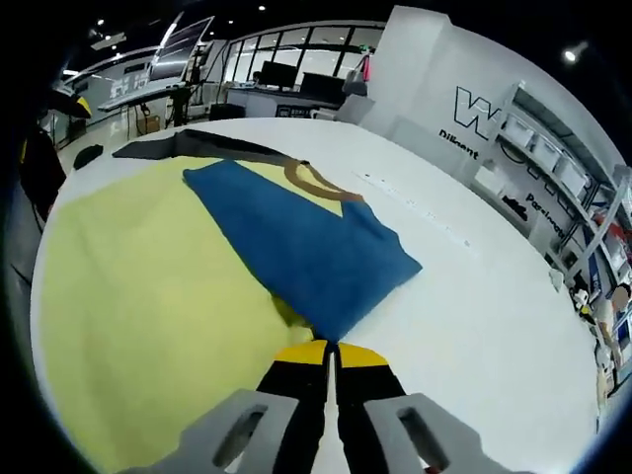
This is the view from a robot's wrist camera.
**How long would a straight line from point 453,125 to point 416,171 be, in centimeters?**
204.8

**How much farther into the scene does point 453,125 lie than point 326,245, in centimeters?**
157.6

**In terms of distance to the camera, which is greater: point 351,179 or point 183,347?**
point 351,179

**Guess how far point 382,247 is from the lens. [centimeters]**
21.7

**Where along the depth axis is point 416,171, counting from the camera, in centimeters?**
56.5

